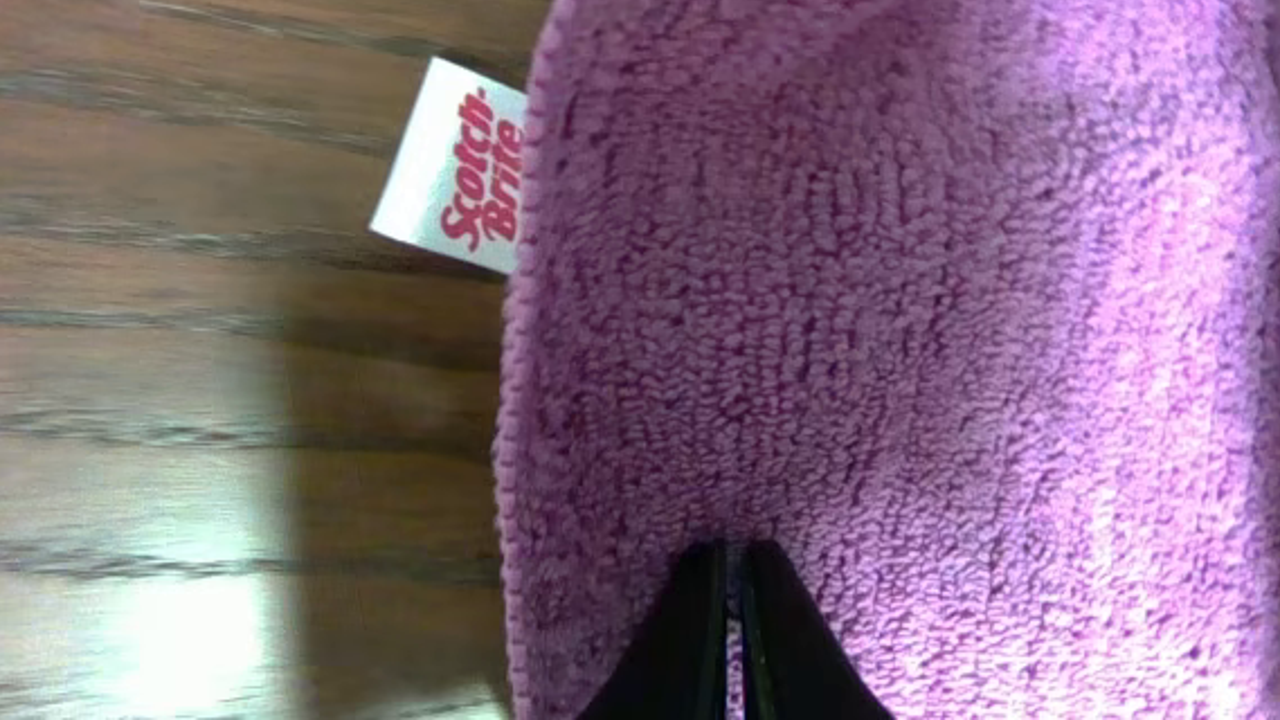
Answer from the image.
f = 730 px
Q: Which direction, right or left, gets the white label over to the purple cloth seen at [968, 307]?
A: Right
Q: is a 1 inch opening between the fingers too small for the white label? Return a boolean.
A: False
